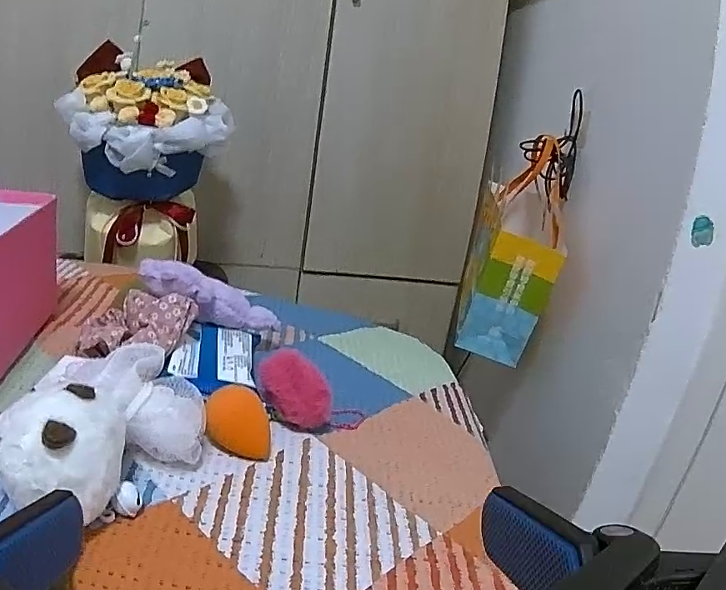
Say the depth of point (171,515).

32.4 cm

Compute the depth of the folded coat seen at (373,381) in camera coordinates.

I don't see a folded coat.

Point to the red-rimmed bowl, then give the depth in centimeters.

This image doesn't seem to have a red-rimmed bowl in it.

